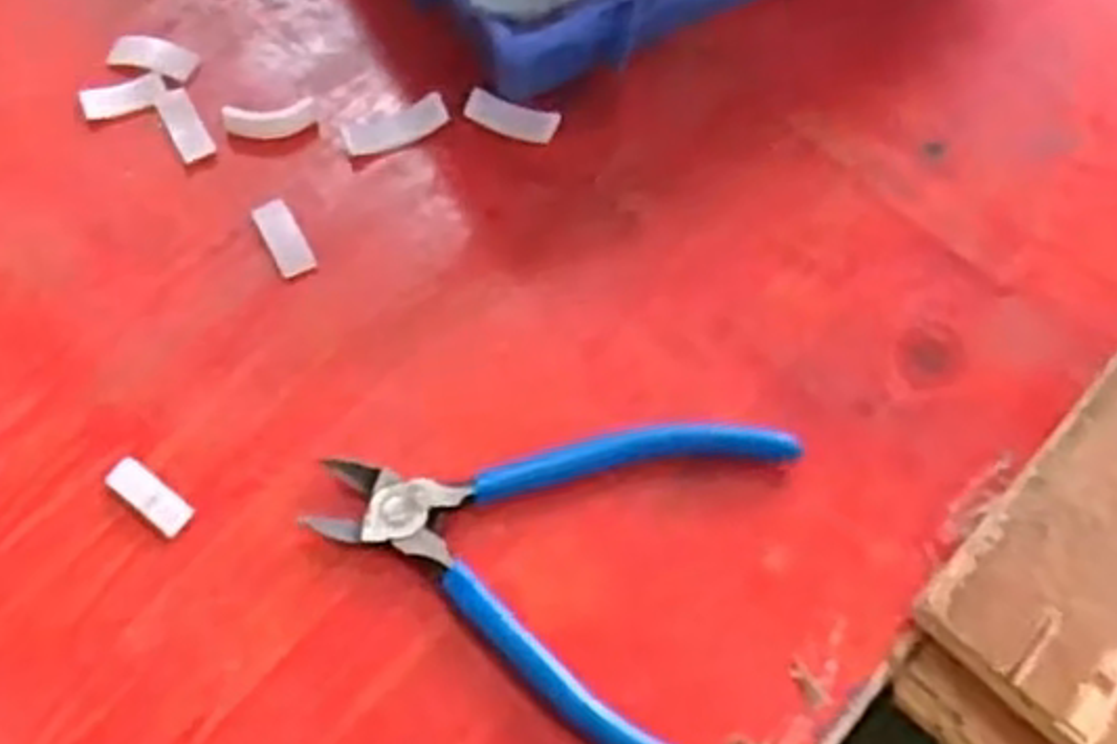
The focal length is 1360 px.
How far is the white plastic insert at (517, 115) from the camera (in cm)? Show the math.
Edges: (464, 104), (555, 134)
Real size: about 3.6 cm
Apparent size = sqrt((555 - 464)^2 + (134 - 104)^2) = 96 px
Distance from the camera = focal length * real size / apparent size = 1360 * 3.6 / 96 = 51.0 cm
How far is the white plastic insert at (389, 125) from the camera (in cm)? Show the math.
Edges: (342, 147), (449, 109)
Real size: about 4.2 cm
Apparent size = sqrt((449 - 342)^2 + (147 - 109)^2) = 114 px
Distance from the camera = focal length * real size / apparent size = 1360 * 4.2 / 114 = 50.1 cm
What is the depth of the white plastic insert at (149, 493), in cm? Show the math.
Edges: (112, 466), (185, 528)
Real size: about 3.0 cm
Apparent size = sqrt((185 - 112)^2 + (528 - 466)^2) = 96 px
Distance from the camera = focal length * real size / apparent size = 1360 * 3.0 / 96 = 42.5 cm
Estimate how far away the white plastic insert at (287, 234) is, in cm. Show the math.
Edges: (265, 203), (303, 276)
Real size: about 2.9 cm
Apparent size = sqrt((303 - 265)^2 + (276 - 203)^2) = 82 px
Distance from the camera = focal length * real size / apparent size = 1360 * 2.9 / 82 = 48.1 cm
